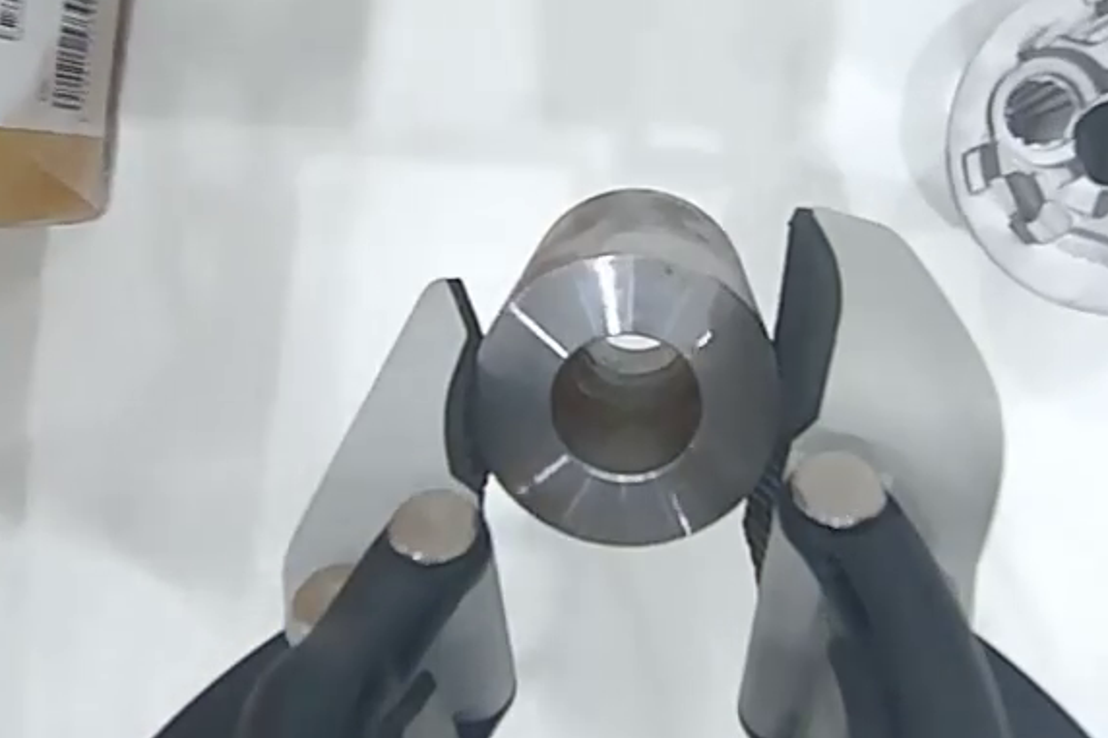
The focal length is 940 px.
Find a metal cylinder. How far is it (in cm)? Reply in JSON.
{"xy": [626, 448], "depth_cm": 10.6}
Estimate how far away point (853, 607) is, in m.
0.073
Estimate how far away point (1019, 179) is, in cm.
15.9
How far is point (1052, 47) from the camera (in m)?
0.154
